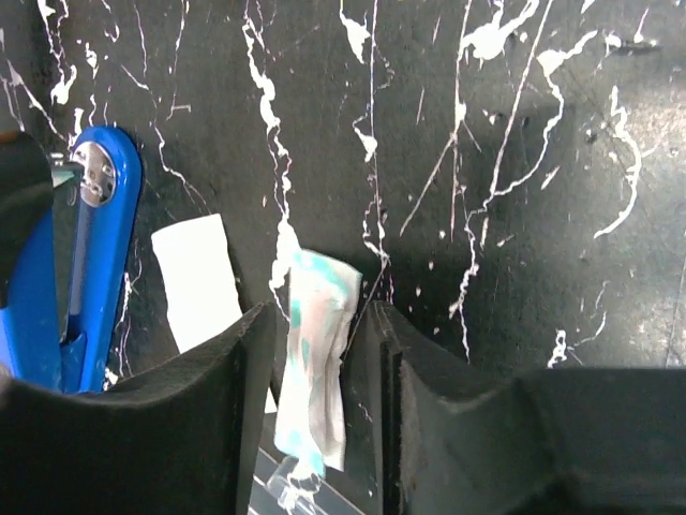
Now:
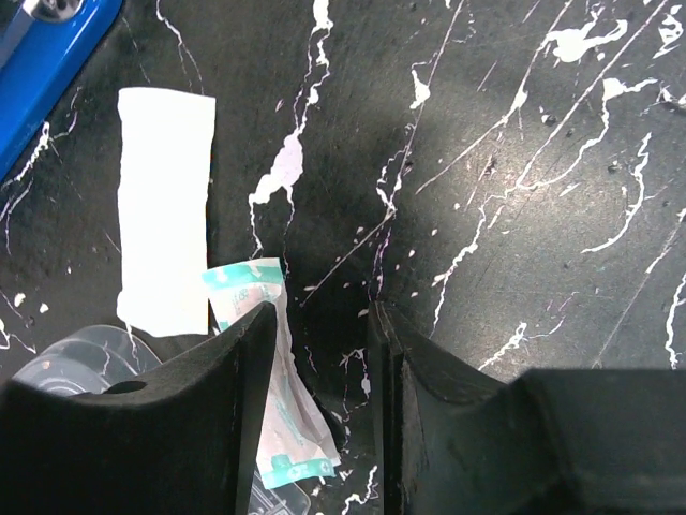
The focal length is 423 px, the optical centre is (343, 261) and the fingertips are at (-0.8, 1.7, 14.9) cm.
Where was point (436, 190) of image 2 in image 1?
[417, 225]
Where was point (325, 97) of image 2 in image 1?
[295, 180]
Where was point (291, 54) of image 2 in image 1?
[258, 157]
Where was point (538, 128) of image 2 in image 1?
[490, 131]
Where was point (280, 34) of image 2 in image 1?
[246, 145]
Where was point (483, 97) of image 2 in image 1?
[425, 124]
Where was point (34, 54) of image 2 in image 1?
[101, 229]
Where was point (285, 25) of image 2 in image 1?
[246, 136]
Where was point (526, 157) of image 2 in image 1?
[490, 162]
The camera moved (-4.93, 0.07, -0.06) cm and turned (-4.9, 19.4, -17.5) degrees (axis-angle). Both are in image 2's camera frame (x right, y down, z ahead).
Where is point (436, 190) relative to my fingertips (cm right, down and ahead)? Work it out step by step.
In image 1: (417, 225)
Lens distortion: small
Corrected for the turn = (417, 225) rotated by (4.9, -19.4, 17.5) degrees = (288, 191)
Parallax in x = 288 - 436 = -148 px
Pixels from centre = 288 - 343 = -55 px
Depth = (focal length × move right - pixels from centre × move ahead) / parallax = (423 × (-4.93) - (-55) × (-0.06)) / (-148) = (-2085.39 - 3.3) / (-148) = -2088.69 / (-148) = 14.1 cm
Right of the camera = (x - centre x) × depth / focal length = (436 - 343) × 14.1 / 423 = 3.1 cm
Down from the camera = (y - centre y) × depth / focal length = (190 - 261) × 14.1 / 423 = -2.4 cm
From the fingertips = (right, down, depth) - fingertips = (3.1, -2.4, 14.1) - (-0.8, 1.7, 14.9) = (3.9, -4.1, -0.8) cm
If I closed now, would that point be between the fingertips? no
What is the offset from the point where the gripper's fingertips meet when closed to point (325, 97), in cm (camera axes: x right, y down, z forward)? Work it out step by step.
In image 1: (295, 180)
Lens distortion: small
Corrected for the turn = (295, 180) rotated by (4.9, -19.4, 17.5) degrees = (175, 97)
Parallax in x = 175 - 325 = -150 px
Pixels from centre = 175 - 343 = -168 px
Depth = (focal length × move right - pixels from centre × move ahead) / parallax = (423 × (-4.93) - (-168) × (-0.06)) / (-150) = (-2085.39 - 10.08) / (-150) = -2095.47 / (-150) = 14.0 cm
Right of the camera = (x - centre x) × depth / focal length = (325 - 343) × 14.0 / 423 = -0.6 cm
Down from the camera = (y - centre y) × depth / focal length = (97 - 261) × 14.0 / 423 = -5.4 cm
From the fingertips = (right, down, depth) - fingertips = (-0.6, -5.4, 14.0) - (-0.8, 1.7, 14.9) = (0.2, -7.1, -0.9) cm
If I closed now, would that point be between the fingertips? no
